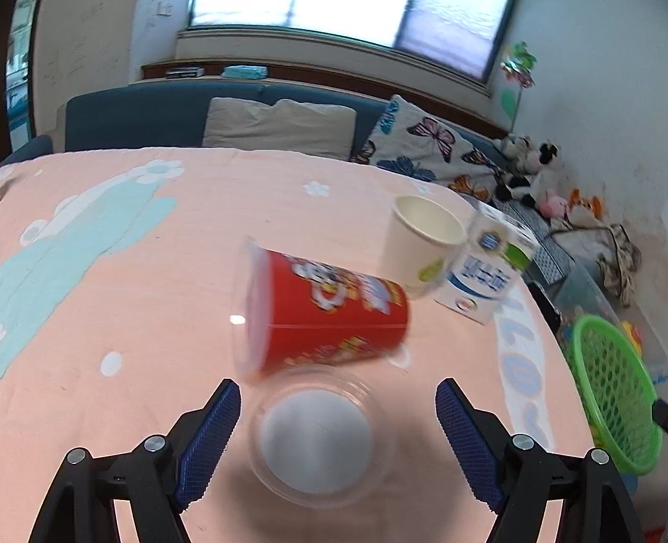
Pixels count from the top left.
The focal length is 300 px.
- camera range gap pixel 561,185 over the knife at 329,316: no knife in view
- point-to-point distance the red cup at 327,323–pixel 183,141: 1250 millimeters
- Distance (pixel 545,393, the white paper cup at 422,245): 207 millimeters
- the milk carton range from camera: 261 millimeters
